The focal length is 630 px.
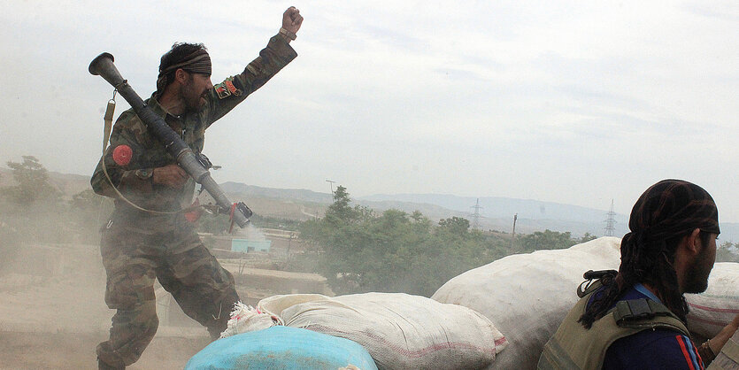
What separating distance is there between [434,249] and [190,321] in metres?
3.84

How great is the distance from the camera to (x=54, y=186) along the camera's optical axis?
1123 centimetres

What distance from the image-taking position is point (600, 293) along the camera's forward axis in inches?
68.1

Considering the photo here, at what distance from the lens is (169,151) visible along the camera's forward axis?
2773 mm

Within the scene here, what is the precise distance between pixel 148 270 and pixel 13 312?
167 inches

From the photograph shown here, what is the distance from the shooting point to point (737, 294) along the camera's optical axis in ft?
8.31

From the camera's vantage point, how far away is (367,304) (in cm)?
221

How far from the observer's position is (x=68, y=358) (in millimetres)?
4715

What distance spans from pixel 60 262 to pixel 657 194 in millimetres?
8998

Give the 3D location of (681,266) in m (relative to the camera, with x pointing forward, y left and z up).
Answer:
(1.59, -0.79, -0.21)

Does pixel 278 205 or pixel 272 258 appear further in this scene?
pixel 278 205

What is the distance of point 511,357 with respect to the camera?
2416mm

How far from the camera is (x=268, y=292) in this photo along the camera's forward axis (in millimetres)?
9555

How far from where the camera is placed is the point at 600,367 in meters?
1.49

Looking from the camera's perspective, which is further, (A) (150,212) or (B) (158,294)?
(B) (158,294)

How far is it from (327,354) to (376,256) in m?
8.28

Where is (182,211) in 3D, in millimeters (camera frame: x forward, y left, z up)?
(2889, 862, -125)

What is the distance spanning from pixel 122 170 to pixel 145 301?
0.58 meters

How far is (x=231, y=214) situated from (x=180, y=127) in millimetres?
485

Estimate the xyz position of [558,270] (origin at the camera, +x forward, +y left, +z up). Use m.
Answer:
(2.65, -0.80, -0.36)

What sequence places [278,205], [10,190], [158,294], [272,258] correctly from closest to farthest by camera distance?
[158,294] → [10,190] → [272,258] → [278,205]

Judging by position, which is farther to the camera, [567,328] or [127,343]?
[127,343]

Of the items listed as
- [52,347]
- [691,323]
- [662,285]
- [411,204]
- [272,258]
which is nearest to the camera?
[662,285]
